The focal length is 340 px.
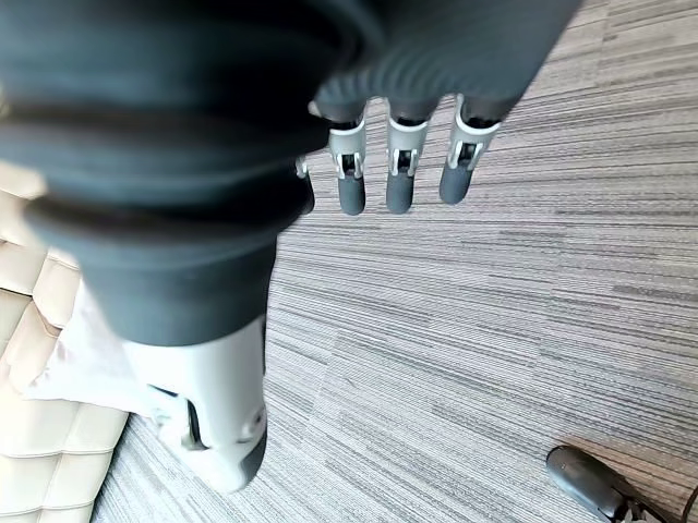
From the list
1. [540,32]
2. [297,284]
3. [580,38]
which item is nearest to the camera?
[540,32]

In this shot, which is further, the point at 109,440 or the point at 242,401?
the point at 109,440

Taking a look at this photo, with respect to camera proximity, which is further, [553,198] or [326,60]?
[553,198]

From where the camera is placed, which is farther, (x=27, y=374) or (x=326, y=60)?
(x=27, y=374)

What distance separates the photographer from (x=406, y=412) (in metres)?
0.69

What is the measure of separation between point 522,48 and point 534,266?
0.63 m

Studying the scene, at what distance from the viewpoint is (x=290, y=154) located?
0.06 m

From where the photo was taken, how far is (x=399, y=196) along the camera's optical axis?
17.5 cm

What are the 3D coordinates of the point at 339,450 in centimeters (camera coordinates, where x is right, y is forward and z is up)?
(1.3, 75.0, -37.5)

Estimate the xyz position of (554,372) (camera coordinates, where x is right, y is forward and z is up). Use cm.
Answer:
(36.1, 56.4, -15.3)

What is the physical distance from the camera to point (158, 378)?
3.04 inches

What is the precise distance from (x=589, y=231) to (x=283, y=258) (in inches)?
29.60

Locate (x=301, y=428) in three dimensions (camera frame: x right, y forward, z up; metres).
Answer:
(-0.077, 0.825, -0.361)

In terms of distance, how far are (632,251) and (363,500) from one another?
2.141 ft

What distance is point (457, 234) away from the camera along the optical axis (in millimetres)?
728

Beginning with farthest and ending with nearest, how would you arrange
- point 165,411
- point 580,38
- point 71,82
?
1. point 580,38
2. point 165,411
3. point 71,82

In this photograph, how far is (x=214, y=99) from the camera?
1.81 inches

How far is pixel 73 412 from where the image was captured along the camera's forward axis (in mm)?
1159

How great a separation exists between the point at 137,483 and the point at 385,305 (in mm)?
1032

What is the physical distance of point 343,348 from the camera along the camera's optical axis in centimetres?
82.0

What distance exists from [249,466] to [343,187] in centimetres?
12.9

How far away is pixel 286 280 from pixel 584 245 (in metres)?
0.71

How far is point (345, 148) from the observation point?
140 mm
